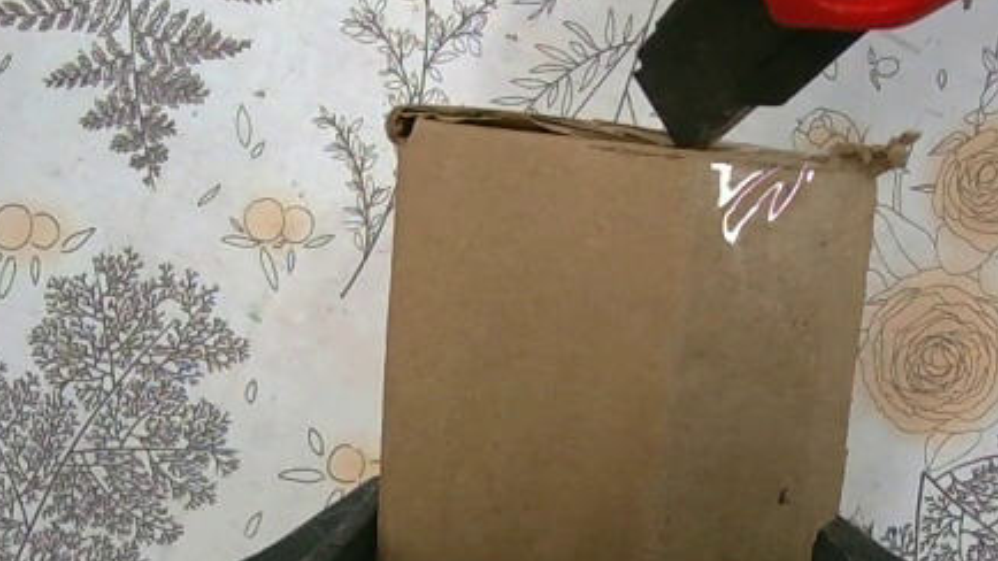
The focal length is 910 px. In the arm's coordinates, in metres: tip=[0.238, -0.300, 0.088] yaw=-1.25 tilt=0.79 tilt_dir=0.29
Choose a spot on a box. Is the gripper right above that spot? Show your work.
Box: pixel (624, 318)
Spot straight below the gripper: (585, 498)
Error right in the image ~ 0.004 m
Error up in the image ~ 0.029 m
Image right, in the arm's axes = (cos(yaw), sin(yaw)) = (cos(-1.25), sin(-1.25)) = (0.315, -0.949)
Image up, in the arm's axes = (-sin(yaw), cos(yaw)) = (0.949, 0.315)
Move = error right * image right + error up * image up = 0.004 * (0.315, -0.949) + 0.029 * (0.949, 0.315) = (0.029, 0.005) m
New position = tip + move = (0.238, -0.300) + (0.029, 0.005) = (0.267, -0.295) m
Length of the move = sqrt(0.029**2 + 0.005**2) = 0.029 m
Lined up (within 0.02 m)? 0.029 >= 0.02, so no
